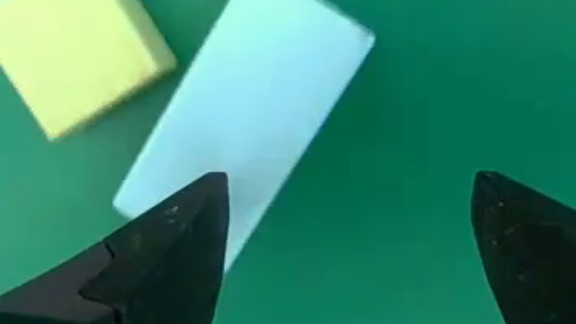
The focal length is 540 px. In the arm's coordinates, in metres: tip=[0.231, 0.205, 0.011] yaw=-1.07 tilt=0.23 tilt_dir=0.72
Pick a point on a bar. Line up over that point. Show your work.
Bar: at (245, 108)
Where the gripper would land: (348, 188)
Gap right in the picture ≈ -0.021 m
Gap up in the picture ≈ 0.020 m
Picture right, in the arm's axes = (cos(yaw), sin(yaw)) = (cos(-1.07), sin(-1.07)) = (0.480, -0.877)
Picture up, in the arm's axes = (-sin(yaw), cos(yaw)) = (0.877, 0.480)
Move = gap right × picture right + gap up × picture up = -0.021 × (0.480, -0.877) + 0.020 × (0.877, 0.480) = (0.007, 0.028) m
Goal = tip + move = (0.231, 0.205) + (0.007, 0.028) = (0.238, 0.233) m
Distance to move = √(0.007² + 0.028²) = 0.029 m
Lined up already (within 0.02 m)? 0.029 ≥ 0.02, so no
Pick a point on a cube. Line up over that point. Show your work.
Cube: at (75, 38)
Where the gripper would land: (348, 188)
Gap right in the picture ≈ -0.056 m
Gap up in the picture ≈ 0.034 m
Picture right, in the arm's axes = (cos(yaw), sin(yaw)) = (cos(-1.07), sin(-1.07)) = (0.480, -0.877)
Picture up, in the arm's axes = (-sin(yaw), cos(yaw)) = (0.877, 0.480)
Move = gap right × picture right + gap up × picture up = -0.056 × (0.480, -0.877) + 0.034 × (0.877, 0.480) = (0.003, 0.065) m
Goal = tip + move = (0.231, 0.205) + (0.003, 0.065) = (0.234, 0.270) m
Distance to move = √(0.003² + 0.065²) = 0.065 m
Lined up already (within 0.02 m)? 0.065 ≥ 0.02, so no
